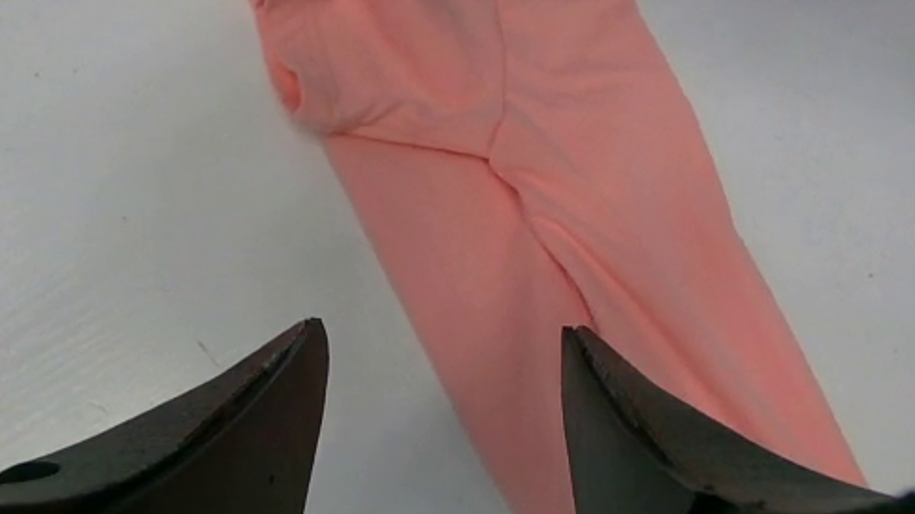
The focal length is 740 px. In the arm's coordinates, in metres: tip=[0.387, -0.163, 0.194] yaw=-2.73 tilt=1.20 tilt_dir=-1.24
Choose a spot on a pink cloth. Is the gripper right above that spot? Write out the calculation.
Pink cloth: pixel (492, 95)
Where the gripper would land: (364, 418)
Gap right in the picture ≈ 0.052 m
Gap up in the picture ≈ 0.157 m
Picture right, in the arm's axes = (cos(yaw), sin(yaw)) = (cos(-2.73), sin(-2.73)) = (-0.916, -0.400)
Picture up, in the arm's axes = (-sin(yaw), cos(yaw)) = (0.400, -0.916)
Move = gap right × picture right + gap up × picture up = 0.052 × (-0.916, -0.400) + 0.157 × (0.400, -0.916) = (0.015, -0.165) m
Target = tip + move = (0.387, -0.163) + (0.015, -0.165) = (0.402, -0.328) m
Distance to move = √(0.015² + (-0.165)²) = 0.166 m
Lined up (within 0.02 m)? 0.166 ≥ 0.02, so no
